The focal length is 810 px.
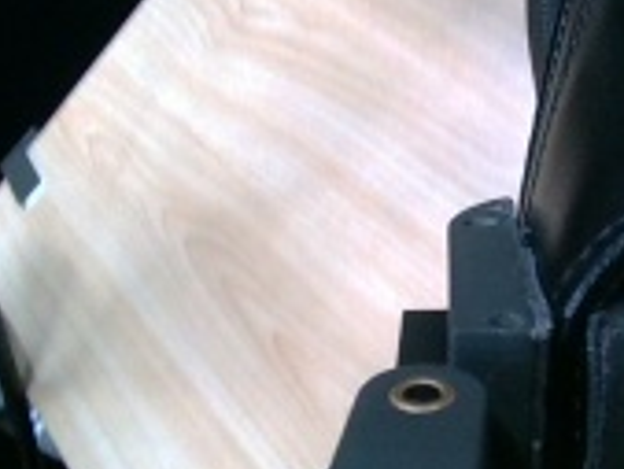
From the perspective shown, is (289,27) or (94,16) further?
(94,16)

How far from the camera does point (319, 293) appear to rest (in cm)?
38.4

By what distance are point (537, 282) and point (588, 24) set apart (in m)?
0.038

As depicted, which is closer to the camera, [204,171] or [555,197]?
[555,197]

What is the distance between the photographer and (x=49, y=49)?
0.661 metres

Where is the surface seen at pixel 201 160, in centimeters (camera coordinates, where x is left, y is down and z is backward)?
(5.8, -4.1, -46.6)

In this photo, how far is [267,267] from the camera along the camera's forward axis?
41.0cm

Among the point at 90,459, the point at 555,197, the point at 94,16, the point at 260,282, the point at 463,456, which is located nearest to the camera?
the point at 463,456

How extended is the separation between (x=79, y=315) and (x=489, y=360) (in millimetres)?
429

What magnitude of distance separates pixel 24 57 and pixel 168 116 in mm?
213

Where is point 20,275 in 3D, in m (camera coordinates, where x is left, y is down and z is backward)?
(0.171, 0.024, -0.527)

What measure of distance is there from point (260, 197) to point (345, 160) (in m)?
0.053

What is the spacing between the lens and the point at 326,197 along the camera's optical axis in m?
0.403

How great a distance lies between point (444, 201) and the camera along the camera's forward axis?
36.0 centimetres

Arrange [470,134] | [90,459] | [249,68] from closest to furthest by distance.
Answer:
[470,134] < [90,459] < [249,68]

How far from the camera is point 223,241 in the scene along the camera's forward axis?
0.434 metres

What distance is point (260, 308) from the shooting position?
0.403 meters

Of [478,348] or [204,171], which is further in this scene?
[204,171]

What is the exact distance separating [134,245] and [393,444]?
421mm

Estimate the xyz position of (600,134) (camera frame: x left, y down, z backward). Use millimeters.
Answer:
(-33, -11, -87)

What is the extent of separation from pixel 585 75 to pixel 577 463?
0.154ft

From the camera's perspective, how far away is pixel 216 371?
40.6 centimetres

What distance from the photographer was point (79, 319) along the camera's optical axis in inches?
18.86
